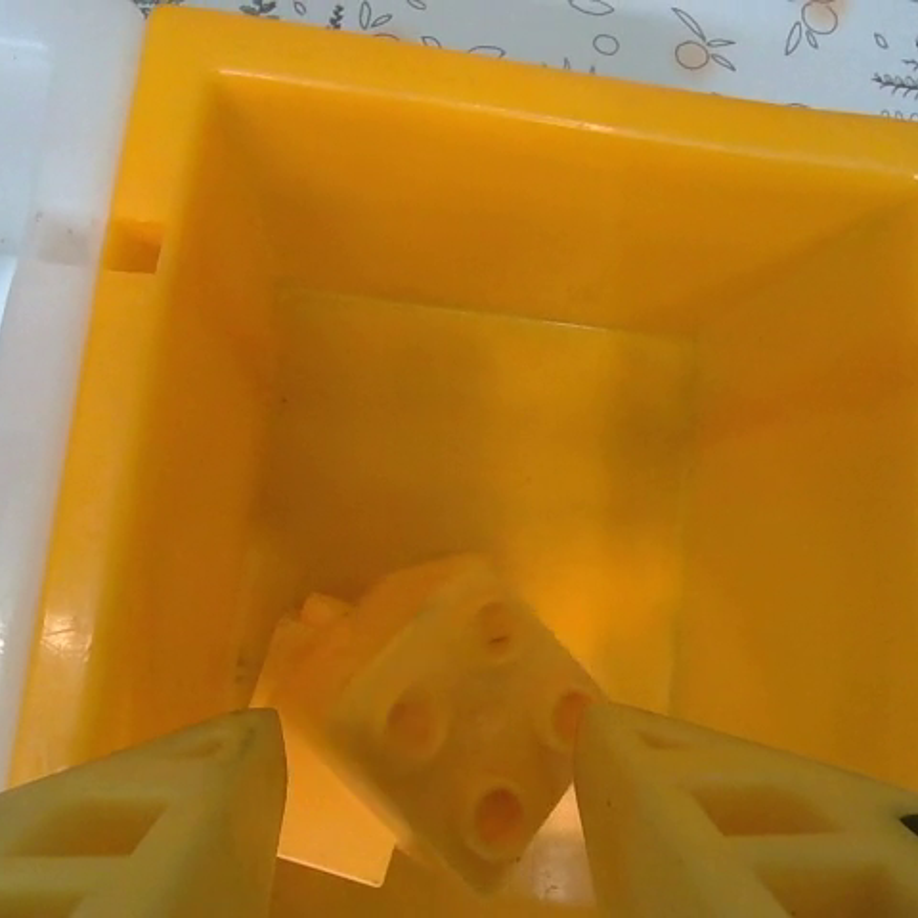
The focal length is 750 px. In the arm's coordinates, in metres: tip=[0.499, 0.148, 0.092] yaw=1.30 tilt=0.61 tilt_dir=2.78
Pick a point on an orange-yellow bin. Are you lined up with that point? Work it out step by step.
Orange-yellow bin: at (639, 345)
Spot straight below the gripper: (427, 729)
Offset right in the image: about 0.055 m
Offset up in the image: about 0.074 m
Image right, in the arm's axes = (cos(yaw), sin(yaw)) = (cos(1.30), sin(1.30)) = (0.267, 0.964)
Image up, in the arm's axes = (-sin(yaw), cos(yaw)) = (-0.964, 0.267)
Move = offset right * image right + offset up * image up = 0.055 * (0.267, 0.964) + 0.074 * (-0.964, 0.267) = (-0.057, 0.073) m
Target = tip + move = (0.499, 0.148) + (-0.057, 0.073) = (0.442, 0.221) m
Distance to move = sqrt((-0.057)^2 + 0.073^2) = 0.093 m
Lined up (within 0.02 m)? 0.093 >= 0.02, so no
